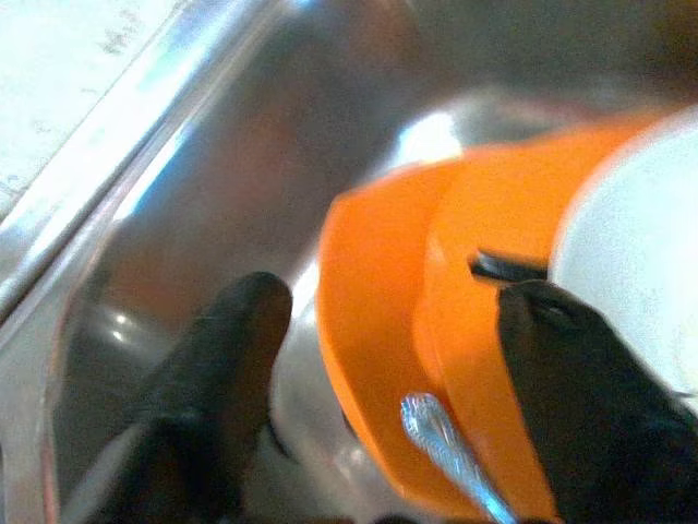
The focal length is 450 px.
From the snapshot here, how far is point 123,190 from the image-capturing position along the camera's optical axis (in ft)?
0.876

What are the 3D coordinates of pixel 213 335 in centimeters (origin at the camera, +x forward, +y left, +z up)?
(7.4, 2.3, -1.2)

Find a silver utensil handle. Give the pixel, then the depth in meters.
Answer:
[447,454], 0.180 meters

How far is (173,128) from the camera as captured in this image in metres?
0.268

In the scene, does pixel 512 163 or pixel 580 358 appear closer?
pixel 580 358

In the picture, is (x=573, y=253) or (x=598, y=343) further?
(x=573, y=253)

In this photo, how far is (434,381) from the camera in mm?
208

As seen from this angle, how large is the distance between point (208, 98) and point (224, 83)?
1.3 centimetres

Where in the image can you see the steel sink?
[131,209]

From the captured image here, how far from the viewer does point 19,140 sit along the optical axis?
0.958 feet

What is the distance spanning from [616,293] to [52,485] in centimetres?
23.0

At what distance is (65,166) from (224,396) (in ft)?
1.015

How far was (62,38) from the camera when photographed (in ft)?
0.940

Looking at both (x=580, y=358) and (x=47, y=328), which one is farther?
(x=47, y=328)

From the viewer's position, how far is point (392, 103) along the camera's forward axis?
0.318 m

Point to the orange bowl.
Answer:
(465, 317)

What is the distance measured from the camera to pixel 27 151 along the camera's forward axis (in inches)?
11.67

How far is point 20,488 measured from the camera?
184 mm

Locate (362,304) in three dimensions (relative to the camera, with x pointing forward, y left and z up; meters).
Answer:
(0.225, -0.005, -0.020)
